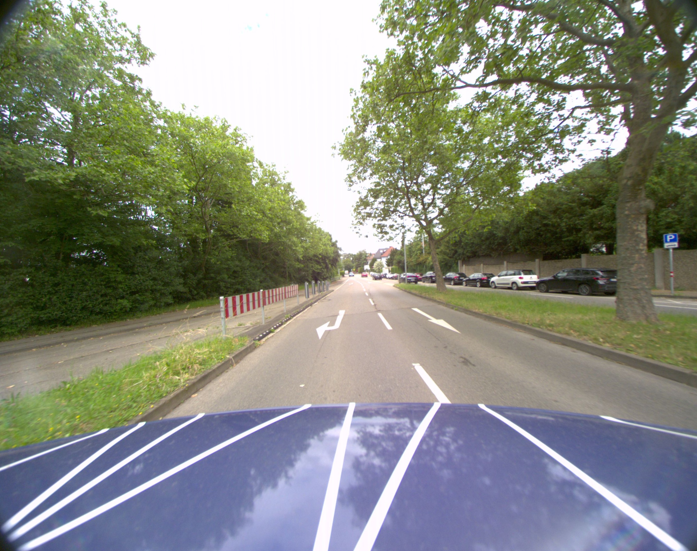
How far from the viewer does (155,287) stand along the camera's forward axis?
13505 mm

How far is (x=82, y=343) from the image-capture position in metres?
8.87

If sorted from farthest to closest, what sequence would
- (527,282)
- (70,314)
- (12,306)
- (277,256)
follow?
(277,256), (527,282), (70,314), (12,306)

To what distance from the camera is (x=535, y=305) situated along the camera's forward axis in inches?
374

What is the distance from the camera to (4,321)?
28.9 ft

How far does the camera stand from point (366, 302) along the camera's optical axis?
48.8 ft

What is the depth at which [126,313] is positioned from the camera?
12.4 metres

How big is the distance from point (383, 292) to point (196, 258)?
15076 mm

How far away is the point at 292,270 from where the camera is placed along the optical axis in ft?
124

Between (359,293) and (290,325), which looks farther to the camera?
(359,293)

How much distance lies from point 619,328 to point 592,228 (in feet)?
54.7

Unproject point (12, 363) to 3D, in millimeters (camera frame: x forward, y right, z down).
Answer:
(6981, -9074, 2368)

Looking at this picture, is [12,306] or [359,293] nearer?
[12,306]

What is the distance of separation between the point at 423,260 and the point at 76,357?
4422 cm

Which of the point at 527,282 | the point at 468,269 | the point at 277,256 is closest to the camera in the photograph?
the point at 527,282

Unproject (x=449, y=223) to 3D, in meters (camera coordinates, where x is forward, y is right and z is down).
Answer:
(17.62, 7.16, -3.67)

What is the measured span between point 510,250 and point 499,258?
102 inches

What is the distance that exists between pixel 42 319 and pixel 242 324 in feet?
23.5

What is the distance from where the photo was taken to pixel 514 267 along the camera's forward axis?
24.5m

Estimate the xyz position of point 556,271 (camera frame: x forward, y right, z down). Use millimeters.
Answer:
(19895, 16760, -331)

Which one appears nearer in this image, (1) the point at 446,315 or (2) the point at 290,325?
(2) the point at 290,325

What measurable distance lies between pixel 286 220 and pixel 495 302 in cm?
1964

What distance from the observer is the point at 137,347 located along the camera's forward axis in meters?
7.59
